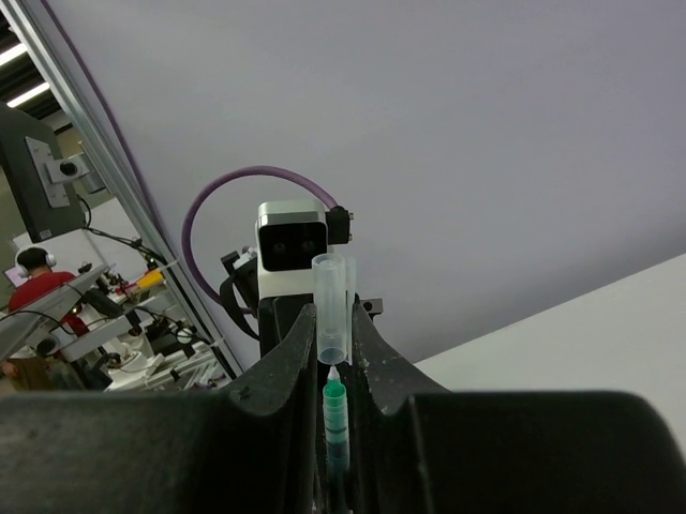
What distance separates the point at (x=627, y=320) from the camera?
0.619 m
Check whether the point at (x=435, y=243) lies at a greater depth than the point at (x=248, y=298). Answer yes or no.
Yes
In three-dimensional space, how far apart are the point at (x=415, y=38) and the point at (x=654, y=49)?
0.385 m
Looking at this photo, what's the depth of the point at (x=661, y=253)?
0.762 m
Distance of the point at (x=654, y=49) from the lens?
0.668 m
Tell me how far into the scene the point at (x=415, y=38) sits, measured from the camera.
0.669 m
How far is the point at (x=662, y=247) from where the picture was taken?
0.759 m
